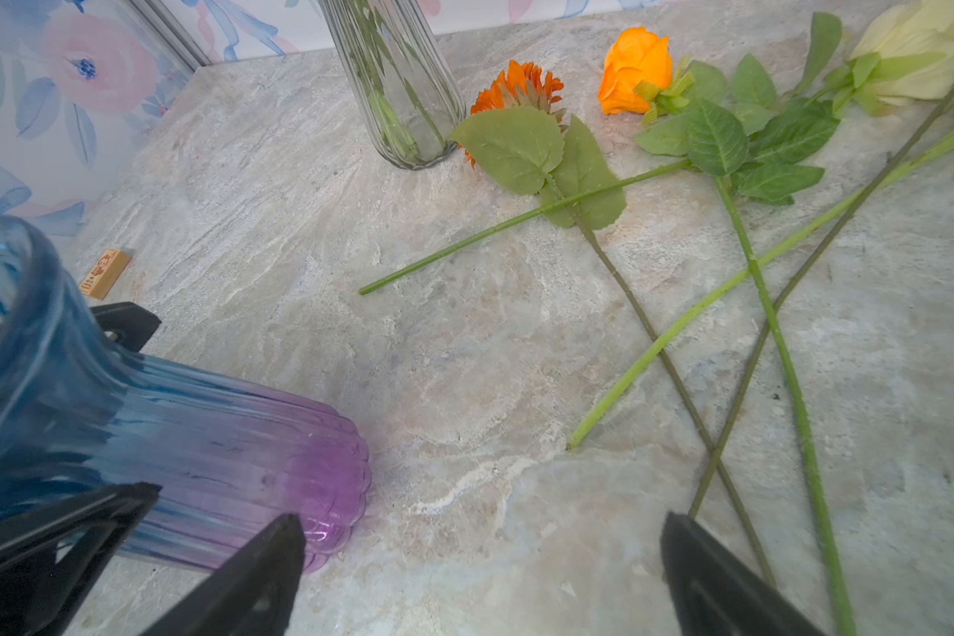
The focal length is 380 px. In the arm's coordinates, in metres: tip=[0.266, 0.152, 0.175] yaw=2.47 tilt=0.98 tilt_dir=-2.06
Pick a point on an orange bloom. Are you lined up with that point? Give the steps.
Orange bloom: pixel (521, 87)
Spot straight below the gripper: (557, 539)
Offset right in the image ≈ 0.000 m
Offset up in the image ≈ 0.321 m
Image right, in the arm's axes = (cos(yaw), sin(yaw)) = (cos(2.47), sin(2.47)) = (-0.783, 0.622)
Image up, in the arm's axes = (-sin(yaw), cos(yaw)) = (-0.622, -0.783)
Move = offset right × image right + offset up × image up = 0.000 × (-0.783, 0.622) + 0.321 × (-0.622, -0.783) = (-0.200, -0.251) m
New position = tip + move = (0.266, 0.152) + (-0.200, -0.251) = (0.066, -0.099) m
Length of the move = √((-0.200)² + (-0.251)²) = 0.321 m
Lined up (within 0.02 m)? 0.321 ≥ 0.02, so no
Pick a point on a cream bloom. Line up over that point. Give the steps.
Cream bloom: pixel (919, 45)
Spot straight below the gripper: (557, 539)
Offset right in the image ≈ 0.288 m
Offset up in the image ≈ 0.298 m
Image right, in the arm's axes = (cos(yaw), sin(yaw)) = (cos(2.47), sin(2.47)) = (-0.783, 0.622)
Image up, in the arm's axes = (-sin(yaw), cos(yaw)) = (-0.622, -0.783)
Move = offset right × image right + offset up × image up = 0.288 × (-0.783, 0.622) + 0.298 × (-0.622, -0.783) = (-0.411, -0.054) m
New position = tip + move = (0.266, 0.152) + (-0.411, -0.054) = (-0.145, 0.098) m
Length of the move = √((-0.411)² + (-0.054)²) = 0.415 m
Lined up already (within 0.02 m)? 0.415 ≥ 0.02, so no
